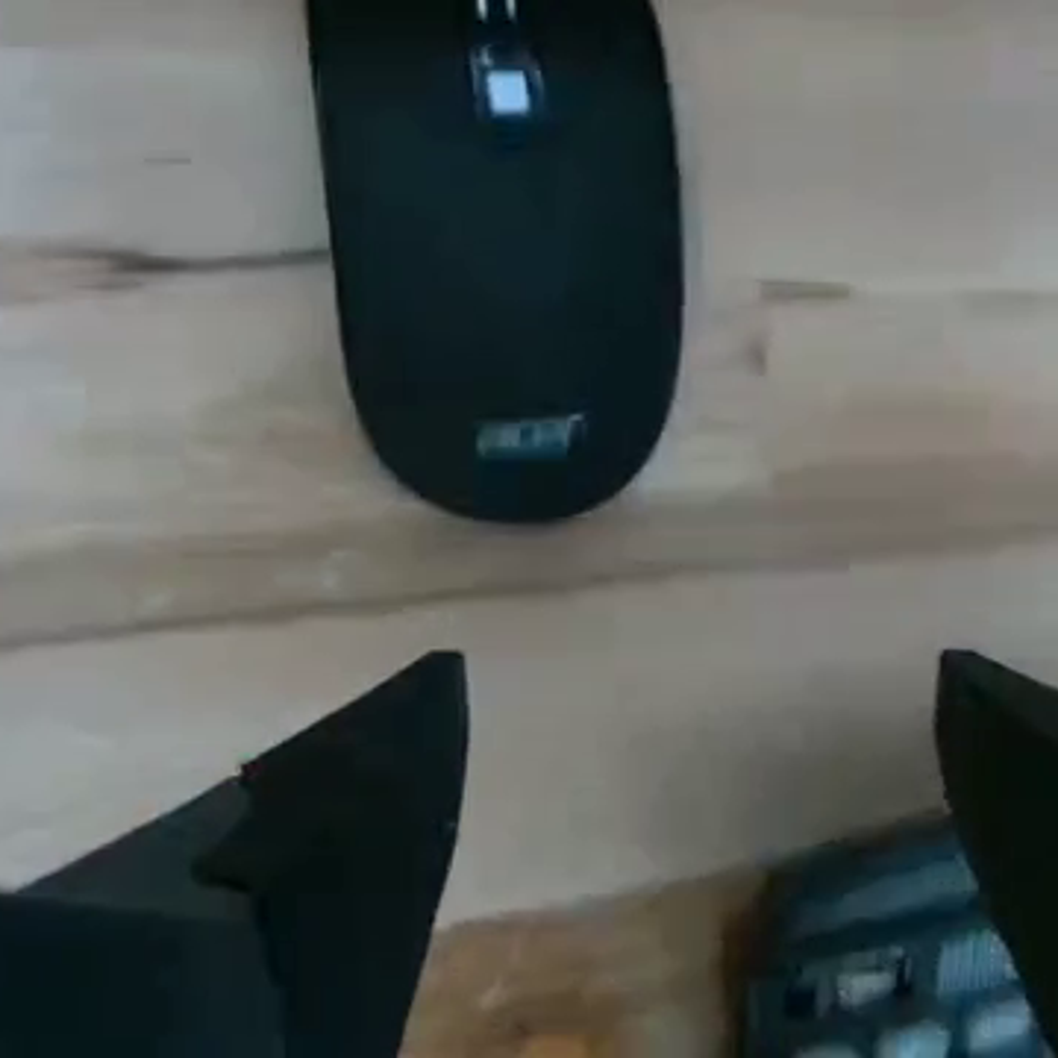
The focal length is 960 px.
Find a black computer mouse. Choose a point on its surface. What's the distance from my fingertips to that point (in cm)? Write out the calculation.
Where the fingertips would meet: at (709, 704), depth ~ 11.0 cm
Black computer mouse: at (501, 160), depth ~ 16.0 cm
Forward = object depth - fingertip depth = 16.0 - 11.0 = 5.0 cm
Right of the fingertips ~ -3.0 cm
Down from the fingertips ~ -8.3 cm
Total distance = sqrt(forward**2 + right**2 + down**2) = sqrt(5.0**2 + (-3.0)**2 + (-8.3)**2) = 10.1 cm
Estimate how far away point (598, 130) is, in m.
0.163
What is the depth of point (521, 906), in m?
0.217
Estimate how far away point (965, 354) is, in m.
0.227
